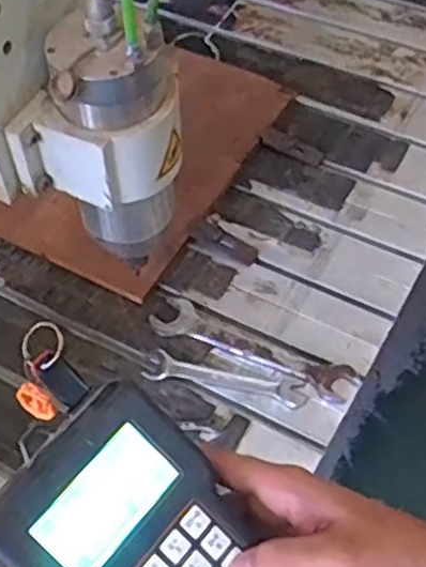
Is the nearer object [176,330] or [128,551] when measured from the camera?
[128,551]

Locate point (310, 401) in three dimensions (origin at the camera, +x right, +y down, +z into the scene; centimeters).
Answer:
(11.2, 13.6, 86.5)

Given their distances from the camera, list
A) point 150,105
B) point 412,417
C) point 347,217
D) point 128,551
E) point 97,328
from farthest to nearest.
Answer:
point 412,417 > point 347,217 > point 97,328 > point 150,105 > point 128,551

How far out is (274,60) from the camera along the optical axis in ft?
4.06

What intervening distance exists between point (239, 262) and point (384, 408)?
0.83 m

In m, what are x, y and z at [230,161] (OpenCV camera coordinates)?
(0.024, -0.172, 1.074)

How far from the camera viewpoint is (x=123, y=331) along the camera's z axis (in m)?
0.92

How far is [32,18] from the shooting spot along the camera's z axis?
0.64m

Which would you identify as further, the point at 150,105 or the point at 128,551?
the point at 150,105

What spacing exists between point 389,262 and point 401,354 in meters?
0.81

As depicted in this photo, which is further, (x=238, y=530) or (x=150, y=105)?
(x=150, y=105)

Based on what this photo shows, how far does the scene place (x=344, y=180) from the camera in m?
1.07

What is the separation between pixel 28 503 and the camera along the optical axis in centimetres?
34.5

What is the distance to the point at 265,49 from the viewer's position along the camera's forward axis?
1251 millimetres

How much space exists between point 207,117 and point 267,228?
22.2cm

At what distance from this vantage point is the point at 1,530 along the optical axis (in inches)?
13.28

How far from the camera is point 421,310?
6.011 feet

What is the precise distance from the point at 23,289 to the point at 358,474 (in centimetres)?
90.6

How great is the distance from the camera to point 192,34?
4.128ft

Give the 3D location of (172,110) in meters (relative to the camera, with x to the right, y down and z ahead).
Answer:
(-0.037, -0.155, 0.682)

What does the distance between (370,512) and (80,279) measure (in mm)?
642

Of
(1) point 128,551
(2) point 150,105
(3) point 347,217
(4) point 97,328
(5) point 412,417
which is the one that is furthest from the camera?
(5) point 412,417

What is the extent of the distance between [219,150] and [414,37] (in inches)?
16.12
